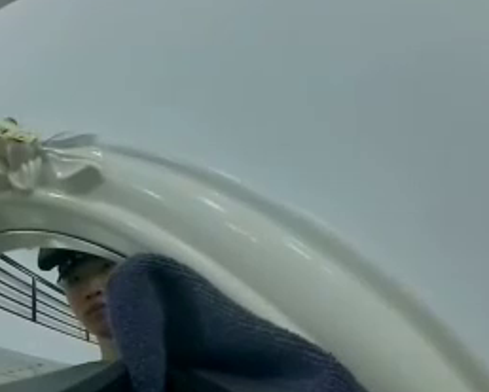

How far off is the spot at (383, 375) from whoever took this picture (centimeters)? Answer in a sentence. The camera is 7.4 centimetres from the spot at (383, 375).
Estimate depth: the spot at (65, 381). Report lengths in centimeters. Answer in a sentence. The camera is 6.5 centimetres from the spot at (65, 381).
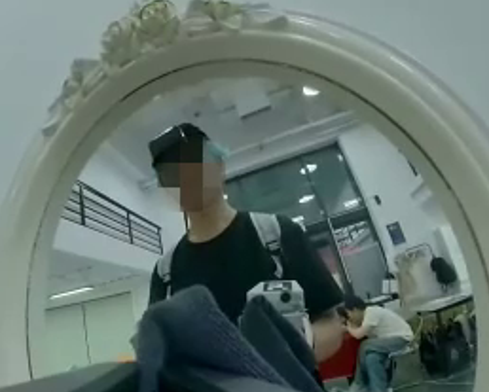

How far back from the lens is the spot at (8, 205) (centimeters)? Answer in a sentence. The depth is 26.3 centimetres.
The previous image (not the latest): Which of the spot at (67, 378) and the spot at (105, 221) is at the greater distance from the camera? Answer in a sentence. The spot at (105, 221) is further away.
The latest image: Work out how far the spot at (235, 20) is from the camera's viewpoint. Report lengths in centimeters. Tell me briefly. About 28.4 centimetres.
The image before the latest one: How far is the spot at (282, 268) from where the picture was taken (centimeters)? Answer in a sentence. It's 9.5 centimetres away.
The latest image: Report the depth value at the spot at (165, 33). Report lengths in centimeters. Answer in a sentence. It's about 29.4 centimetres away.
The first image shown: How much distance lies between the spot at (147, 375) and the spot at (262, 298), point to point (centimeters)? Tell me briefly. Approximately 5.0 centimetres.
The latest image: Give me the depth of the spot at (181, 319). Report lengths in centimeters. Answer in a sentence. The camera is 9.6 centimetres from the spot at (181, 319).
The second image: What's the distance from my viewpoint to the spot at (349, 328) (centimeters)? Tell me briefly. 290.4 centimetres, roughly.
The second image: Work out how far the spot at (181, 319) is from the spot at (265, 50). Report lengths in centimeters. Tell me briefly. Around 28.2 centimetres.
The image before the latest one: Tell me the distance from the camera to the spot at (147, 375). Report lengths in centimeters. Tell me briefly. 8.6 centimetres or so.
